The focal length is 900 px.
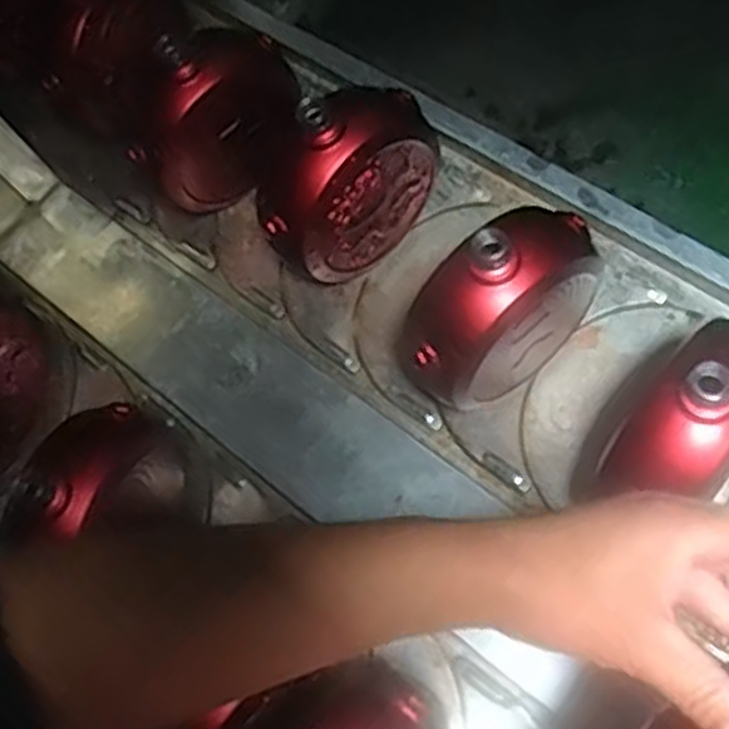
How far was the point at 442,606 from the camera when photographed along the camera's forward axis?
1.102 ft

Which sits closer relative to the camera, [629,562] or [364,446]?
[629,562]

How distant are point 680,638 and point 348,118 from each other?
1.249ft

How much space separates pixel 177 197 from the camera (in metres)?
0.692

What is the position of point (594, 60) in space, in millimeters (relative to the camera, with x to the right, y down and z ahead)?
(376, -498, 1443)

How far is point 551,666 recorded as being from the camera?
563mm

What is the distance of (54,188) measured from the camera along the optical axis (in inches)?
29.49

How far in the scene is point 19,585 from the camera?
0.331 m

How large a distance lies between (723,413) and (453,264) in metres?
0.173

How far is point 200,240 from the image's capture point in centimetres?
72.8

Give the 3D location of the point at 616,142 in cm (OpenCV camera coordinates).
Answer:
(40.9, -36.0, 143.2)

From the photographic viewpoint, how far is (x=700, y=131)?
1.429 m

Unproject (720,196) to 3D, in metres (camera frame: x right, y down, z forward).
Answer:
(0.554, -0.261, 1.369)

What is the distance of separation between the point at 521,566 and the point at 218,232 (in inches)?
18.52

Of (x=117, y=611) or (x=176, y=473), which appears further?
(x=176, y=473)

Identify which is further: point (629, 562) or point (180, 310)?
point (180, 310)

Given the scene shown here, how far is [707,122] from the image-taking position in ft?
4.683

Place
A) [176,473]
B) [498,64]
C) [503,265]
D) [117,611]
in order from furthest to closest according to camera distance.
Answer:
[498,64] → [176,473] → [503,265] → [117,611]

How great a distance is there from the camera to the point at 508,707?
0.562 m

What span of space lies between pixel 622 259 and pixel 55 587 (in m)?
0.467

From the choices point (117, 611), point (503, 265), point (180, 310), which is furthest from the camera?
point (180, 310)

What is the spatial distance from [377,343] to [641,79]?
0.994 metres
